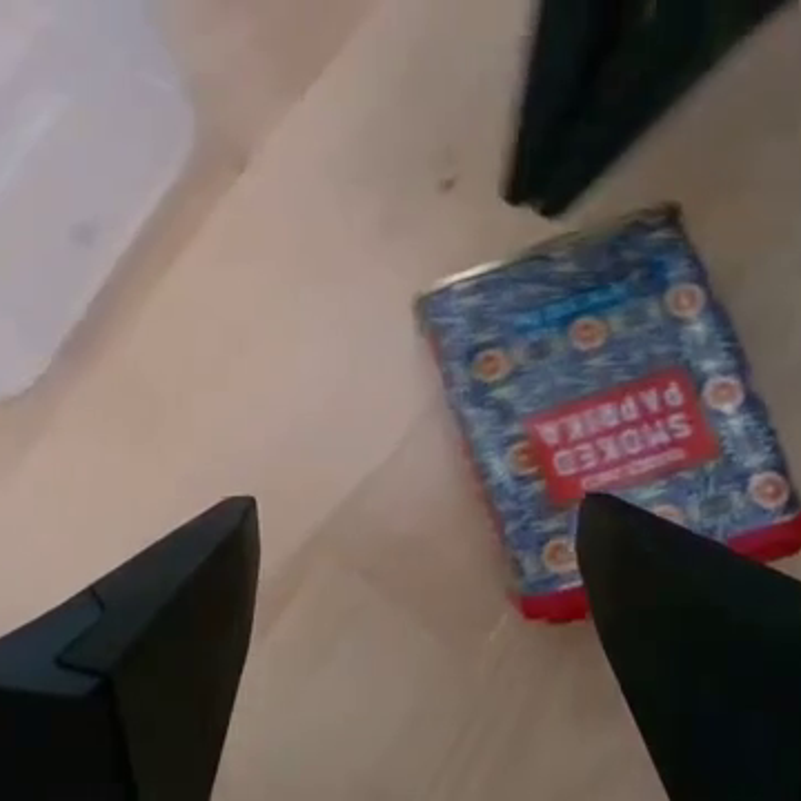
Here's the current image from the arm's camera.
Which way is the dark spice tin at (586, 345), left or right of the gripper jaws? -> right
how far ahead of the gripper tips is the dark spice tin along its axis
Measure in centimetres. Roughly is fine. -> 6
